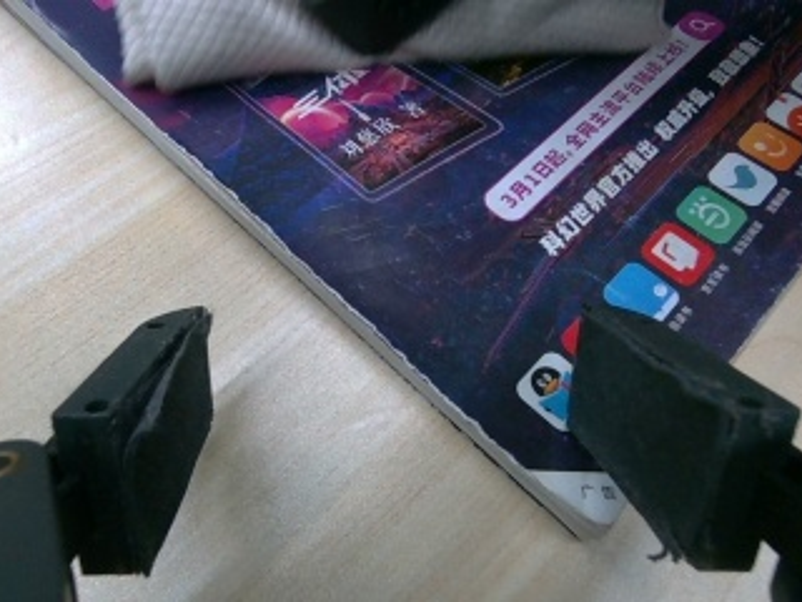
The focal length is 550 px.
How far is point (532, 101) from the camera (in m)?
0.140
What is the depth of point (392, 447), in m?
0.108
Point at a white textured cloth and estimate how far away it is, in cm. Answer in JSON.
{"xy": [194, 41], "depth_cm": 13.1}
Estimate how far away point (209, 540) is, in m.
0.100
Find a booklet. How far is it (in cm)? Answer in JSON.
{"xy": [489, 194], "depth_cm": 12.7}
